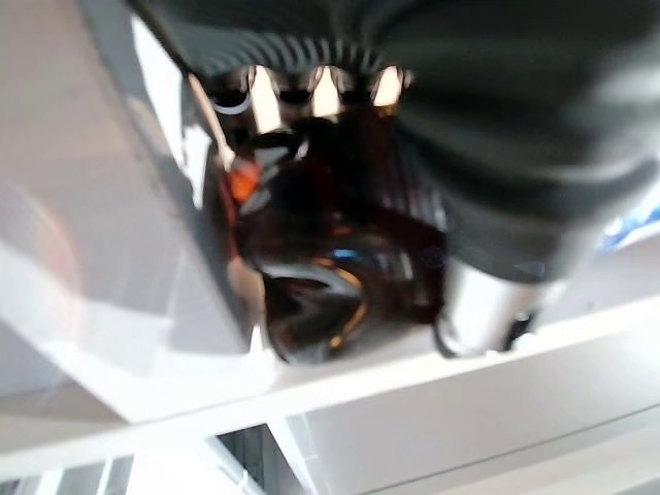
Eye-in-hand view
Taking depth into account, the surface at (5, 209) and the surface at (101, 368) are 63 mm apart.
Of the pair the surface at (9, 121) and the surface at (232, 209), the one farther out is the surface at (232, 209).
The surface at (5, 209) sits 76 mm from the camera.
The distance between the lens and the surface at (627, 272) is 169 mm.
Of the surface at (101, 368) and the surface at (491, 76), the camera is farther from the surface at (101, 368).
